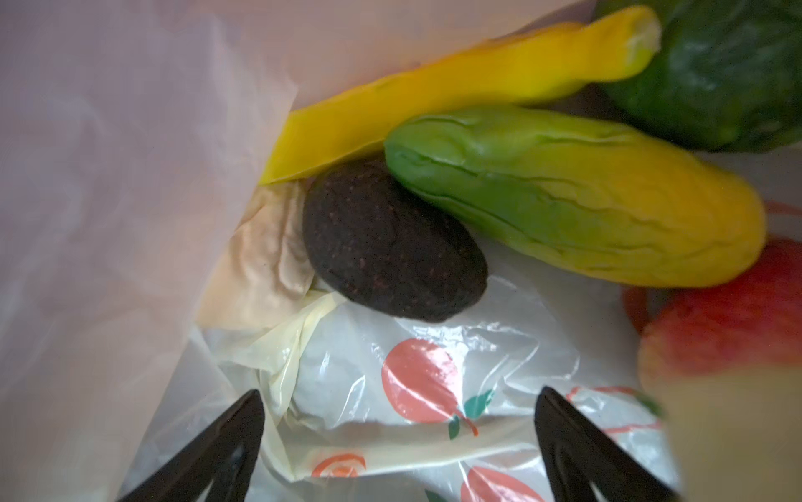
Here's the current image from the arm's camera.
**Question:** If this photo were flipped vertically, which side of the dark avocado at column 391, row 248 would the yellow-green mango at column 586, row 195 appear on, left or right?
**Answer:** right

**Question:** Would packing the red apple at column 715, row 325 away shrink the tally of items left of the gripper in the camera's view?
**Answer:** no

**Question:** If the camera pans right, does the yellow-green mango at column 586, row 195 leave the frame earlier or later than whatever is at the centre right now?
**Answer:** later

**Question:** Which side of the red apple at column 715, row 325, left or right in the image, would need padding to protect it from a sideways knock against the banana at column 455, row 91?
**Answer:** left

